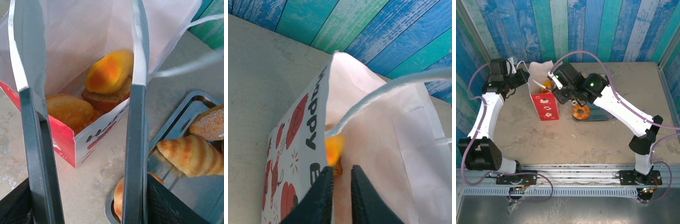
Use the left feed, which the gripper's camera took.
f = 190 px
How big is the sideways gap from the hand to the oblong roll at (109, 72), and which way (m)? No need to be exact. From here, 0.03 m right.
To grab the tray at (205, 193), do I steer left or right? Right, no doubt.
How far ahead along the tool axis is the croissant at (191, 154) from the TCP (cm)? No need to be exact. Looks like 22 cm.
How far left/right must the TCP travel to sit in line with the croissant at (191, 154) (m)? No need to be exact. Around 0.19 m right.
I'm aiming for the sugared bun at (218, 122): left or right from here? Going by the photo, right.
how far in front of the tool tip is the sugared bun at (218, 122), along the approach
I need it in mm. 261 mm more.
